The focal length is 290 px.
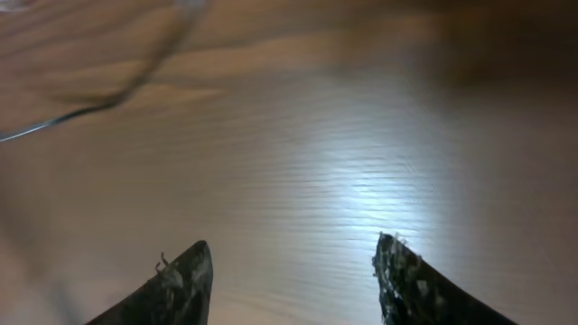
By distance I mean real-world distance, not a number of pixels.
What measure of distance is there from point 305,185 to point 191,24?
0.104 meters

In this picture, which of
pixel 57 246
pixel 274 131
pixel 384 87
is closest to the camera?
pixel 384 87

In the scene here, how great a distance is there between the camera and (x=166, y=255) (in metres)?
0.254

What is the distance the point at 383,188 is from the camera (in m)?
0.148

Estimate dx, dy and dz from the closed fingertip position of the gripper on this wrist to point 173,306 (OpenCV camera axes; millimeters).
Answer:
(-26, -1, -28)

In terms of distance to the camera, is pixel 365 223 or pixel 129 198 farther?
pixel 129 198

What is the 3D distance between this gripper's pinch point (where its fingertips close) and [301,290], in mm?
126

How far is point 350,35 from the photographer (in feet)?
0.402

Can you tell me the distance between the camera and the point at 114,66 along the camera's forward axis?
181 millimetres

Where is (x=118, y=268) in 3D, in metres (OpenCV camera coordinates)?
(-0.174, 0.112, 0.302)

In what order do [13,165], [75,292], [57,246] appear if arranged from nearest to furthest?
[13,165]
[57,246]
[75,292]

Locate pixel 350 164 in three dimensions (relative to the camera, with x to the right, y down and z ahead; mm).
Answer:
(33, 2, 149)

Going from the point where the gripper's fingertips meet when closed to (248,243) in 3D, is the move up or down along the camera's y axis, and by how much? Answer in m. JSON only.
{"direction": "down", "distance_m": 0.023}

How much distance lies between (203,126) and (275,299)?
0.462 feet

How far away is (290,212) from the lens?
0.585 ft

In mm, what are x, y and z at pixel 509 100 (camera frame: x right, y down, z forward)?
(86, -23, 111)

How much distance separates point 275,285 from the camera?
0.216m

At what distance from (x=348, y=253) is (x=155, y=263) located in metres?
0.186

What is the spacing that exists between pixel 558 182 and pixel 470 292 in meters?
0.073

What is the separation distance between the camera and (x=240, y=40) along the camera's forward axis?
14.2 centimetres

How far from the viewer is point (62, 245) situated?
329 millimetres

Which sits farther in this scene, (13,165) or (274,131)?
(13,165)

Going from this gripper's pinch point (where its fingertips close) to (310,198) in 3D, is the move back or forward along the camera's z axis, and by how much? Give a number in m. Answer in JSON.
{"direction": "forward", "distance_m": 0.073}

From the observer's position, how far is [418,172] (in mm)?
138

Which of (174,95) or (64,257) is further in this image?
(64,257)

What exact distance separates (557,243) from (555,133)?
0.053m

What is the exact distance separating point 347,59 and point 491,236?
10.8cm
